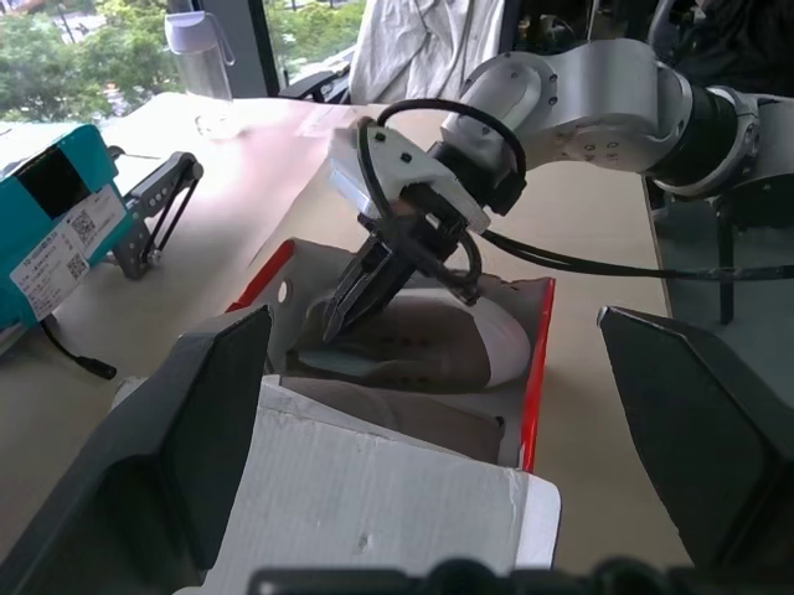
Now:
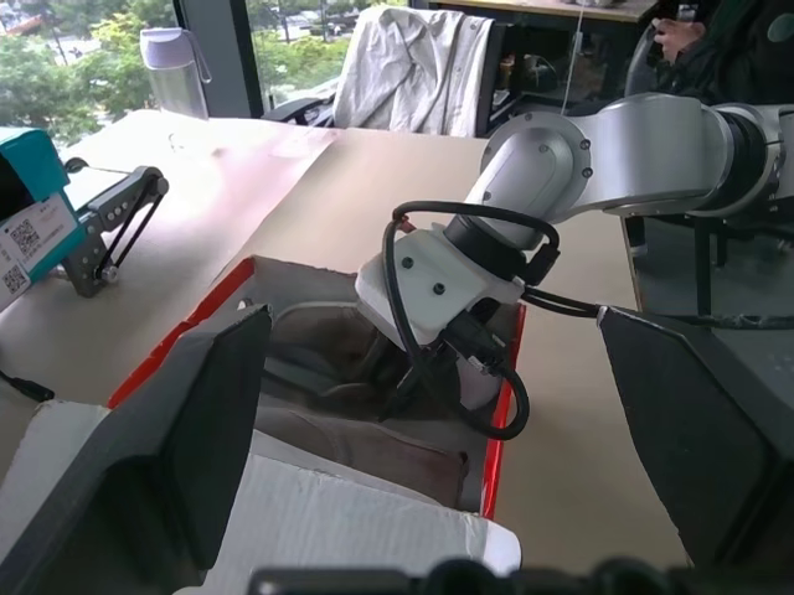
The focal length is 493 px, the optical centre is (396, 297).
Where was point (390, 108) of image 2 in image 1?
[405, 80]
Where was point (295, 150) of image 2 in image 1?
[319, 129]
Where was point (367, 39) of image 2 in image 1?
[381, 9]
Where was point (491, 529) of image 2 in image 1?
[532, 482]
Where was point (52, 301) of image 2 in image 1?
[104, 285]
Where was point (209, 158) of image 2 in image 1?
[236, 140]
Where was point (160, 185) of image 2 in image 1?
[195, 170]
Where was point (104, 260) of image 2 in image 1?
[149, 245]
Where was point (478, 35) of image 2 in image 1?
[494, 1]
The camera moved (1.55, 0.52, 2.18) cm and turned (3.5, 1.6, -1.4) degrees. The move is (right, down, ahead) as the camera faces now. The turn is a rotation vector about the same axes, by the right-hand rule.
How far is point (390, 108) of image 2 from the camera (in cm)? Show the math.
Same point in image 1: (405, 80)
Lens distortion: small
With the camera's turn undone = (405, 80) rotated by (-3.5, -1.6, 1.4) degrees = (396, 115)
Parallax in y = 115 - 108 = 7 px, too small to triangulate
Depth by eye ≈ 110.4 cm
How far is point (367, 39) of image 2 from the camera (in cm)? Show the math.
Same point in image 1: (381, 9)
Lens distortion: small
With the camera's turn undone = (381, 9) rotated by (-3.5, -1.6, 1.4) degrees = (374, 47)
Parallax in y = 47 - 39 = 8 px, too small to triangulate
Depth by eye ≈ 105.8 cm
